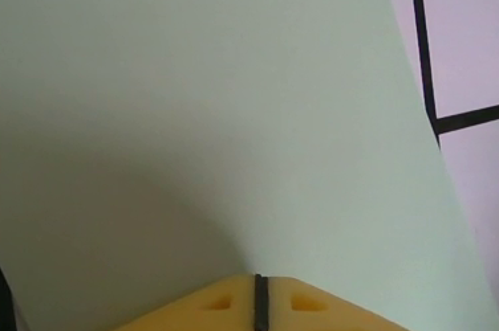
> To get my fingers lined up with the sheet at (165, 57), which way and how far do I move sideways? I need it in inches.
left by 0.6
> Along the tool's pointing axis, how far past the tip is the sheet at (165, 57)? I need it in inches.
0.6
